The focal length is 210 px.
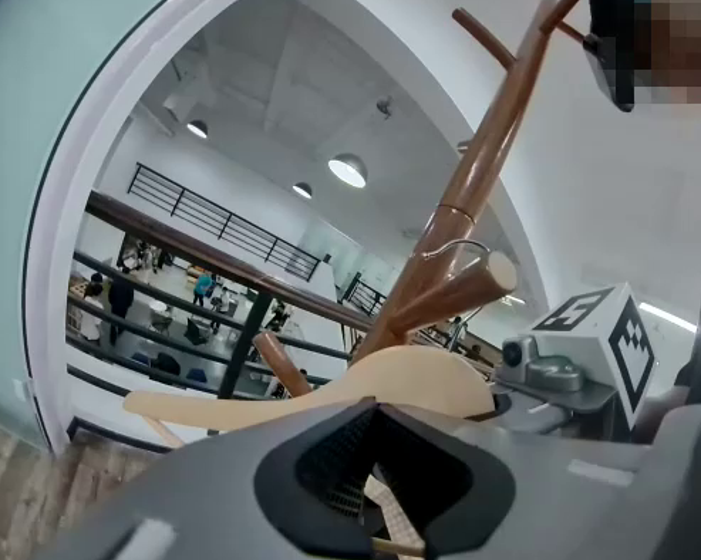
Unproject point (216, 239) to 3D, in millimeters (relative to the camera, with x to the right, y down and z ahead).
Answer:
(-3843, -1200, 5750)

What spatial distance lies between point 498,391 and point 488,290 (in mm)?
132

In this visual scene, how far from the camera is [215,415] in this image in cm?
11.9

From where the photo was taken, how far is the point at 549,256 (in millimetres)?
1904

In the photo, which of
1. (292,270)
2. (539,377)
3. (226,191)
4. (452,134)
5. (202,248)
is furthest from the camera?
(292,270)

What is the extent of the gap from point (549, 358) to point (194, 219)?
733.0cm

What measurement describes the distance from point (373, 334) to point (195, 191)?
7138 millimetres

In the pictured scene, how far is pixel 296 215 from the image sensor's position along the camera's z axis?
6499mm

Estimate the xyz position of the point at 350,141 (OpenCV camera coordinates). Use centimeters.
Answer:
(-5.1, -289.5, 411.7)

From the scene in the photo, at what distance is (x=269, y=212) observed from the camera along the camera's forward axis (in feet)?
20.327

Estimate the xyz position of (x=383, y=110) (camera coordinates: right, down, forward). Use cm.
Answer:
(33.2, -199.9, 216.1)

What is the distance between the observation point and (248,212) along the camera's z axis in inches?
234.89

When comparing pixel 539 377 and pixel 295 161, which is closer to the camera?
pixel 539 377

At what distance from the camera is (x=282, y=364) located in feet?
0.546

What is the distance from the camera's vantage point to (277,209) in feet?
20.500

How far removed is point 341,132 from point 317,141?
1.044 meters

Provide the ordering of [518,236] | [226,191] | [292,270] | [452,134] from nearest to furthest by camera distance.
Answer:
1. [452,134]
2. [518,236]
3. [226,191]
4. [292,270]

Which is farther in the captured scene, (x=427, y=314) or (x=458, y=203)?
(x=458, y=203)

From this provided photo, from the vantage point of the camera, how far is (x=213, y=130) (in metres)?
4.614

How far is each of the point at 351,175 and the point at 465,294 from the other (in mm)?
2836

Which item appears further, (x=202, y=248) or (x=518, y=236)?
(x=518, y=236)

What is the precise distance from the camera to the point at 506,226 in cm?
158.7

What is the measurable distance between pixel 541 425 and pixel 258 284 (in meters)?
0.885
